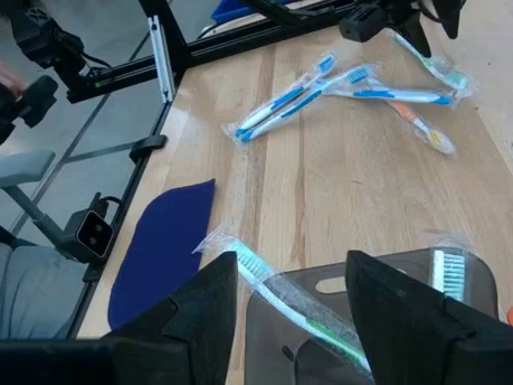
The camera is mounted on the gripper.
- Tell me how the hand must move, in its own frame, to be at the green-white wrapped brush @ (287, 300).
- right 0.9 cm, down 7.6 cm, forward 8.9 cm
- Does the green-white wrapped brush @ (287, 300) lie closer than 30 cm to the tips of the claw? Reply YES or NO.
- YES
